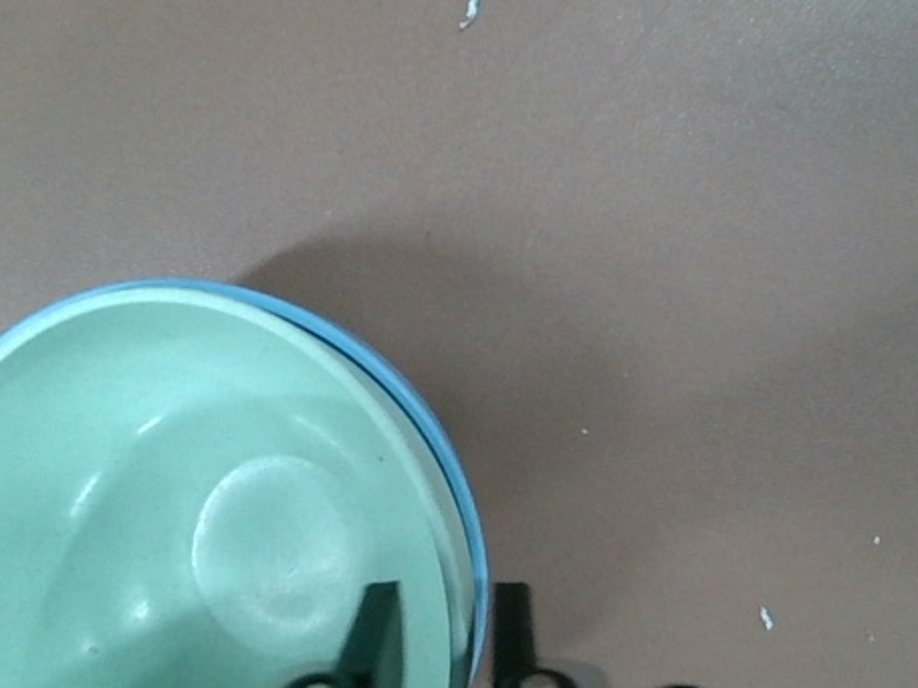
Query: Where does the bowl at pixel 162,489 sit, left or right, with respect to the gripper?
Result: Left
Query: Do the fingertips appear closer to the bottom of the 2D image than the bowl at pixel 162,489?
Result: Yes
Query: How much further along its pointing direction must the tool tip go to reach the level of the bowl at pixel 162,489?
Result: 0.043 meters
